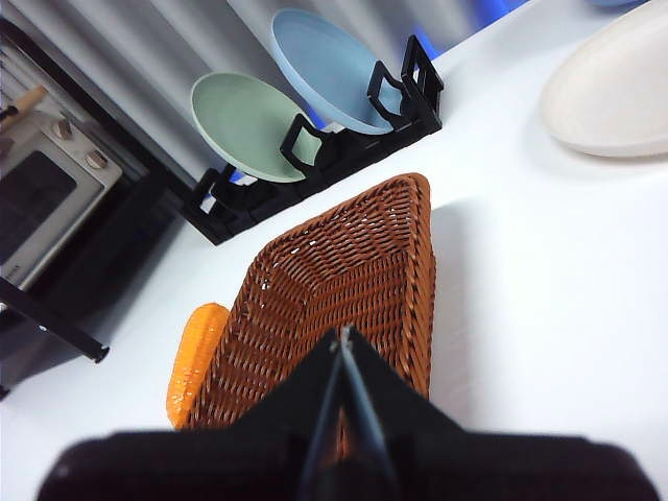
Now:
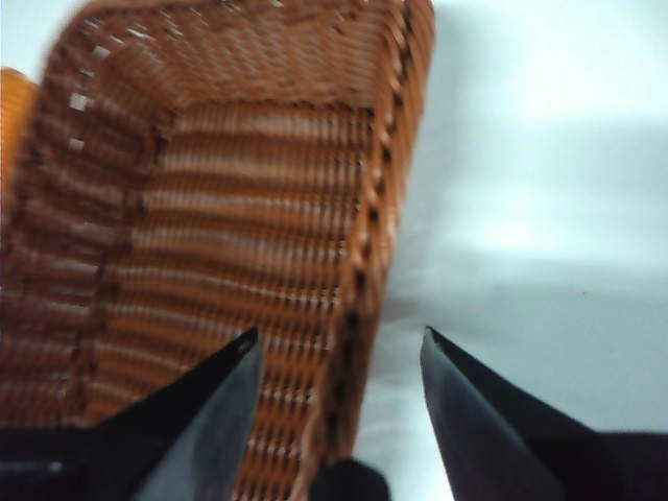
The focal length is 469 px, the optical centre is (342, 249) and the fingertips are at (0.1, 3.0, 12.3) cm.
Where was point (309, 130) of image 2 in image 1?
[384, 269]
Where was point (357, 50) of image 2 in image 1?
[399, 215]
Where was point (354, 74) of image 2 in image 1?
[400, 229]
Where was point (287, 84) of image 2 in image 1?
[370, 250]
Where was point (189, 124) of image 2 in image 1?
[319, 293]
